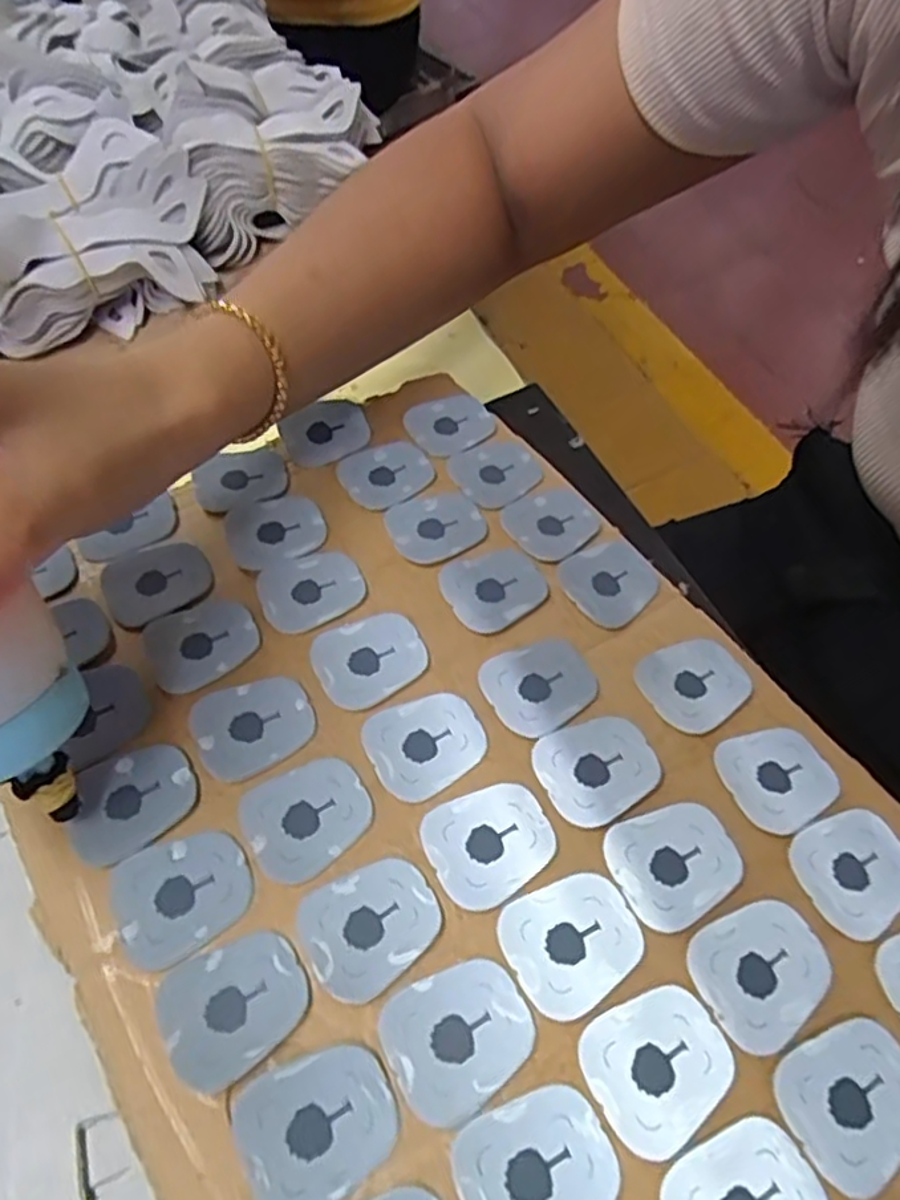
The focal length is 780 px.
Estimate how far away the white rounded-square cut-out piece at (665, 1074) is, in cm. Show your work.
Opposite edges: (602, 1014), (688, 1143)
True size ≈ 4.1 cm
Size in pixels = √((688 - 602)² + (1143 - 1014)²) = 155 px
Depth = focal length · true size / size in pixels = 780 · 4.1 / 155 = 20.6 cm
